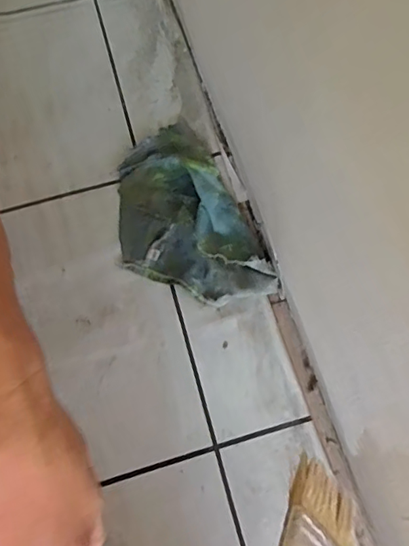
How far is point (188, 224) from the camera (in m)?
0.58
